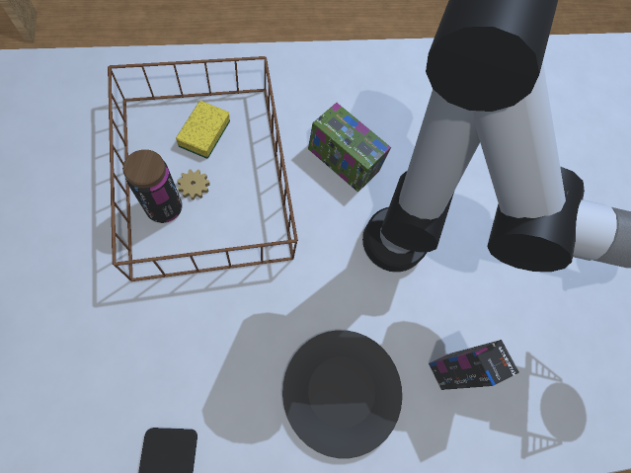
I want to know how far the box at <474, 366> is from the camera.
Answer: Maybe 56.6 centimeters.
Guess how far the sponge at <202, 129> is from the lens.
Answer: 78.0 centimeters from the camera.
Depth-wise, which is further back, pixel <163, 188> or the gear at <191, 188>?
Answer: The gear at <191, 188> sits farther back.
